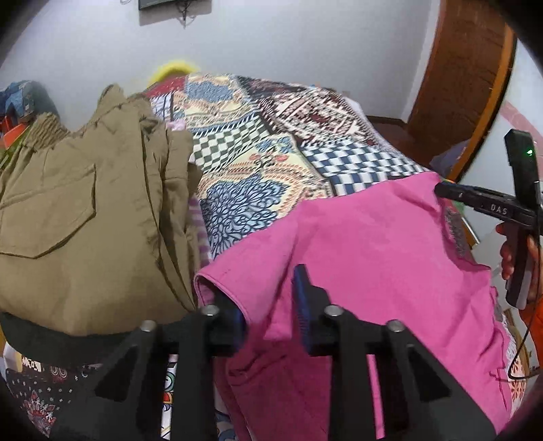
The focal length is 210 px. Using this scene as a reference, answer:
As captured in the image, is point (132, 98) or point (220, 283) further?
point (132, 98)

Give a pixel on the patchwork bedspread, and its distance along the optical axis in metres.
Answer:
(257,163), 0.247 metres

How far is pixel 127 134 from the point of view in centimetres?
10.9

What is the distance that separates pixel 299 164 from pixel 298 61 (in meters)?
1.350

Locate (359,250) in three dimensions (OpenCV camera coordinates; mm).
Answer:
(68, 25, 150)

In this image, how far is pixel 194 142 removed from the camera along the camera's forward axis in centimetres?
32.7

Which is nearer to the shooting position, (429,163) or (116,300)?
(116,300)

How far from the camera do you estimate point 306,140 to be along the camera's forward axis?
0.942 feet

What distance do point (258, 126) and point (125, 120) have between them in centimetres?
23.6

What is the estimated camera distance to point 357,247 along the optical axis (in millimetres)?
151

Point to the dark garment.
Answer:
(51, 339)

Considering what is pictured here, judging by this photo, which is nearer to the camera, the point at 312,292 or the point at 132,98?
the point at 312,292

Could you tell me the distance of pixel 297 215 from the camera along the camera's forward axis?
16.1cm

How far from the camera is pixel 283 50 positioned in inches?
40.14

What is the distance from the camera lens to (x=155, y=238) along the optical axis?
0.275ft

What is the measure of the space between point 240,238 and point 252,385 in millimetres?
118

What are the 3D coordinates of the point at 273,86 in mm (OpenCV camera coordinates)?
(2, -337, 455)

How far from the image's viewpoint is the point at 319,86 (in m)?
1.318
